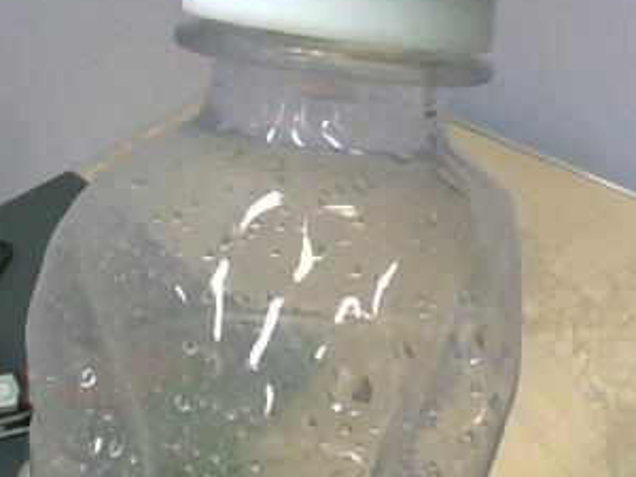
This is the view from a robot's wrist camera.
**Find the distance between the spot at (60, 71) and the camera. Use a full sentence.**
Relative to the camera, the spot at (60, 71) sits at a depth of 802 mm.

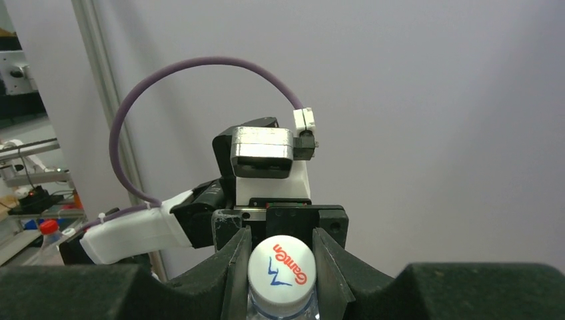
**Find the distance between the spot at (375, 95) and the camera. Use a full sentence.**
Relative to the camera, the spot at (375, 95) sits at a depth of 595 mm.

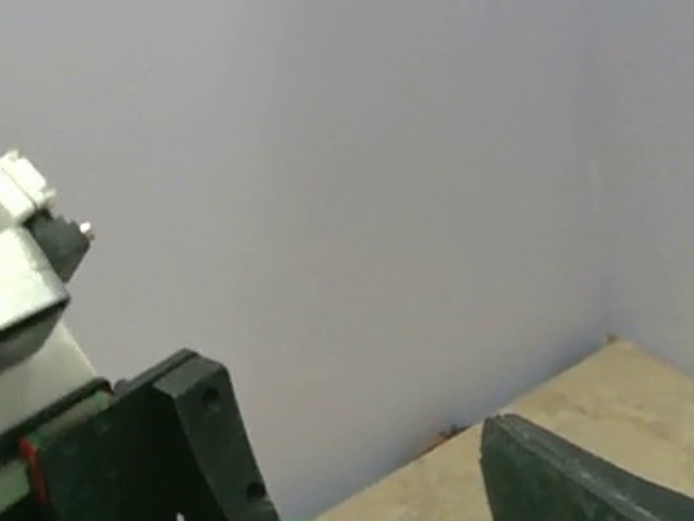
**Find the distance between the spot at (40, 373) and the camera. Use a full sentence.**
Relative to the camera, the spot at (40, 373) sits at a depth of 249 mm.

